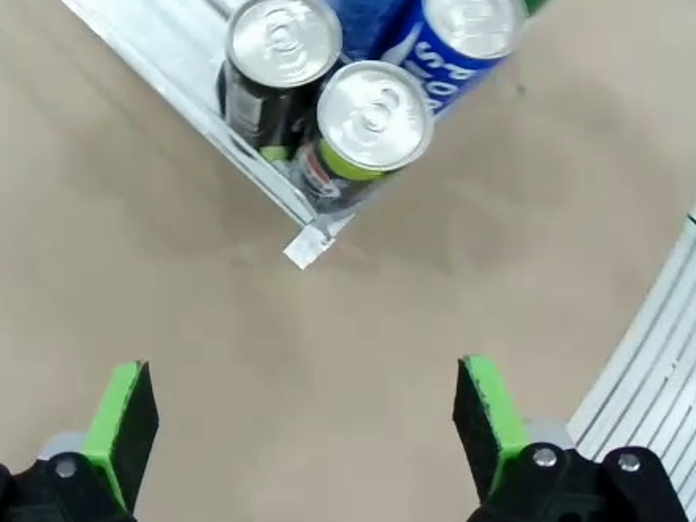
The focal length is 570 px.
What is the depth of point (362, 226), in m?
0.369
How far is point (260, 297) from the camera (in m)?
0.351
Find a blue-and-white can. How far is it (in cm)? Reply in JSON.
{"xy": [460, 29], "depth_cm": 24.9}
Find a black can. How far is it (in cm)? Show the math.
Location: (284, 37)
Opposite edges: (226, 49), (318, 91)
Apparent size = √((318 - 226)² + (91 - 49)²) = 101 px
Real size ≈ 4.6 cm
Depth = focal length · real size / apparent size = 570 · 4.6 / 101 = 26.0 cm
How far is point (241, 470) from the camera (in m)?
0.326
